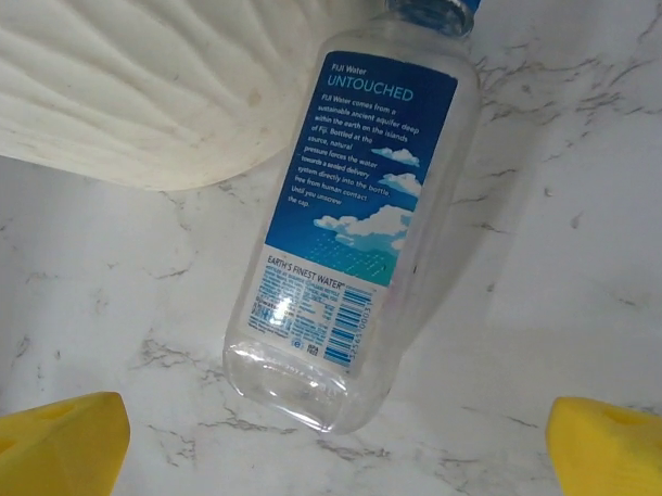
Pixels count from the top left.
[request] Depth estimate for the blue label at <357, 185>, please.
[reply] 124 mm
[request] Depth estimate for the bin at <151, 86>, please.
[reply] 121 mm
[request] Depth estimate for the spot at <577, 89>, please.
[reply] 156 mm
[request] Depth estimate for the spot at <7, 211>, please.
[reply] 249 mm
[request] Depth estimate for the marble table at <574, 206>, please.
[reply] 151 mm
